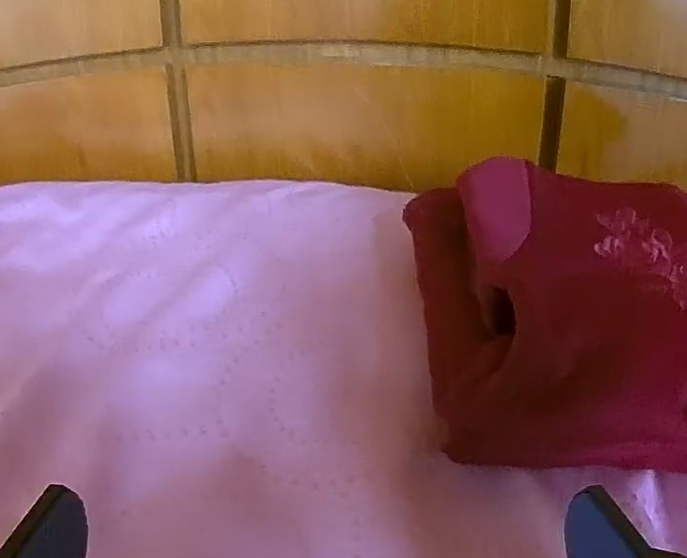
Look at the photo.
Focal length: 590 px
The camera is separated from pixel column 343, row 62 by 0.57 m.
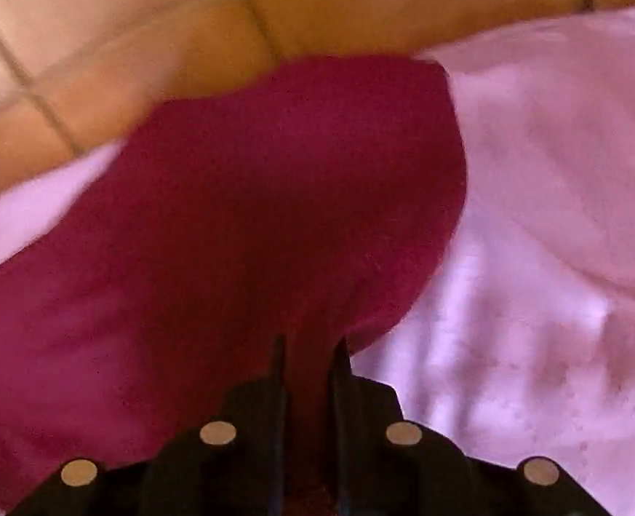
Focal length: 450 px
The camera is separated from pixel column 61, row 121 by 0.61 m.
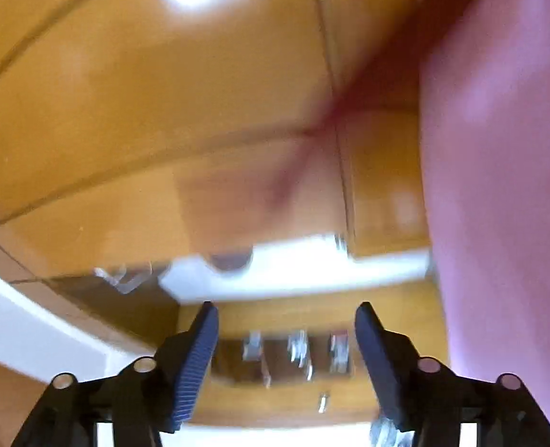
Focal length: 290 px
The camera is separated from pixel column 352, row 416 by 1.64 m.
